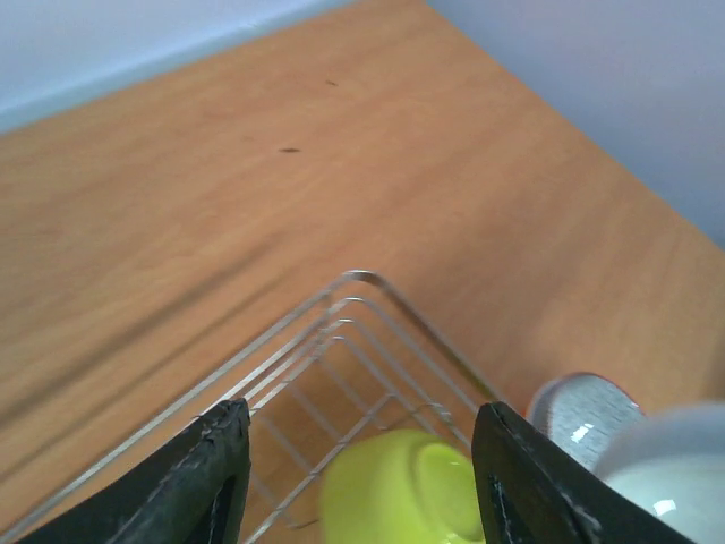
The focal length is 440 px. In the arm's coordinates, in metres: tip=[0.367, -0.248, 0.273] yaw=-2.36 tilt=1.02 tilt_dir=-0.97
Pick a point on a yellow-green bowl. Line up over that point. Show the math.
Yellow-green bowl: at (401, 487)
Spot straight below the gripper: (260, 498)
Offset right in the picture: about 0.062 m
Offset up in the picture: about 0.000 m
Picture right, in the arm's axes = (cos(yaw), sin(yaw)) = (cos(-2.36), sin(-2.36)) = (-0.710, -0.704)
Picture up, in the arm's axes = (-sin(yaw), cos(yaw)) = (0.704, -0.710)
Move = offset right * picture right + offset up * picture up = 0.062 * (-0.710, -0.704) + 0.000 * (0.704, -0.710) = (-0.044, -0.044) m
New position = tip + move = (0.367, -0.248) + (-0.044, -0.044) = (0.323, -0.292) m
Distance to move = sqrt((-0.044)^2 + (-0.044)^2) = 0.062 m
Already lined up (within 0.02 m)? 0.062 >= 0.02, so no
